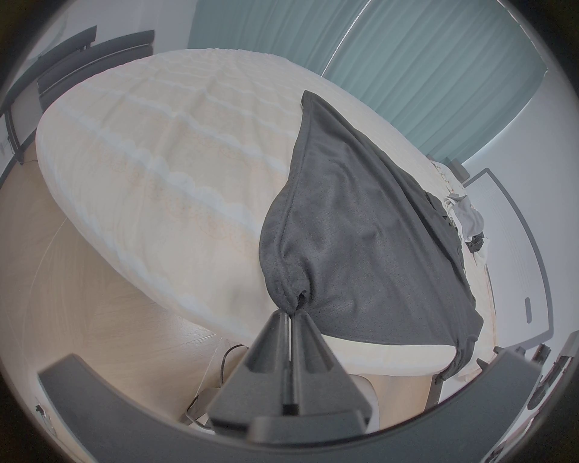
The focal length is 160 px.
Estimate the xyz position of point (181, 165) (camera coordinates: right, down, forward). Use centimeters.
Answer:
(-9.3, -5.8, 11.3)

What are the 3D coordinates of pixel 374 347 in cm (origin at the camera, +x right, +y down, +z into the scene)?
(8.1, 11.0, 11.6)

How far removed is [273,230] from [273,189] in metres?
0.05

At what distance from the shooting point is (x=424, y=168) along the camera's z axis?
1.995ft

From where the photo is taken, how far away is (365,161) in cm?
22.5

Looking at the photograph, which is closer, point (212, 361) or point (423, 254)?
point (423, 254)

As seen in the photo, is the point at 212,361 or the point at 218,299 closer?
the point at 218,299

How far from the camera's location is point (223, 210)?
11.3 centimetres

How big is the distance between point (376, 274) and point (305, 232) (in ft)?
0.29

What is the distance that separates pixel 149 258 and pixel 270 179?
0.12m

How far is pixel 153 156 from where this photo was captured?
0.341 ft

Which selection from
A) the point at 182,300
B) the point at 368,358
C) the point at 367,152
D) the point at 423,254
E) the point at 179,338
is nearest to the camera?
the point at 182,300

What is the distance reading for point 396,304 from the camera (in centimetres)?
13.9

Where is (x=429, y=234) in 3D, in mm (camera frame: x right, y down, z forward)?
(277, 5, 243)

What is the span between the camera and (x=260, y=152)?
0.16 meters

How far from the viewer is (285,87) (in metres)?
0.31

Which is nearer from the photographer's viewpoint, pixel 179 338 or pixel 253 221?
pixel 253 221

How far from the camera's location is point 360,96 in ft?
3.57

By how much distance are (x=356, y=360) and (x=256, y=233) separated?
146 mm

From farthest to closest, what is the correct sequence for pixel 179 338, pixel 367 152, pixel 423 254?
pixel 179 338, pixel 367 152, pixel 423 254

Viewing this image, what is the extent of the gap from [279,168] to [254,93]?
215mm

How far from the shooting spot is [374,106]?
3.638 feet

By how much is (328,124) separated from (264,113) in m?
0.11
